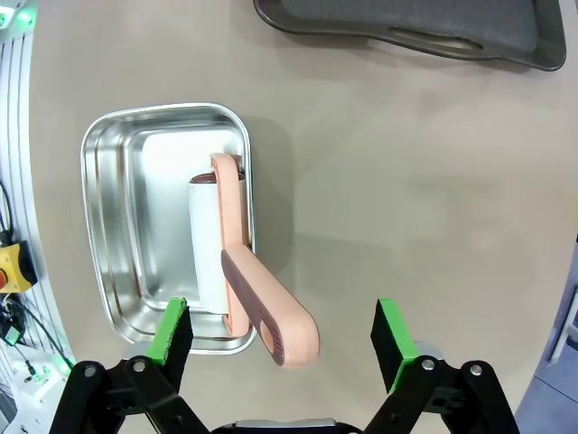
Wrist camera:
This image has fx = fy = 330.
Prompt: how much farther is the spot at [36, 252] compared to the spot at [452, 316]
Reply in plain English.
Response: Relative to the spot at [452, 316], the spot at [36, 252] is further back by 15.1 cm.

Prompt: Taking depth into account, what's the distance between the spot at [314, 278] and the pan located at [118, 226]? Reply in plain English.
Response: The spot at [314, 278] and the pan located at [118, 226] are 17.5 cm apart.

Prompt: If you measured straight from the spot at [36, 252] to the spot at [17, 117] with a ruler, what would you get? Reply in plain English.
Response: The actual distance between the spot at [36, 252] and the spot at [17, 117] is close to 22.9 cm.

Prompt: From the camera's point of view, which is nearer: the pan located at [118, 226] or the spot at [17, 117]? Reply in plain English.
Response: Of the two, the pan located at [118, 226] and the spot at [17, 117], the one nearest the camera is the pan located at [118, 226].

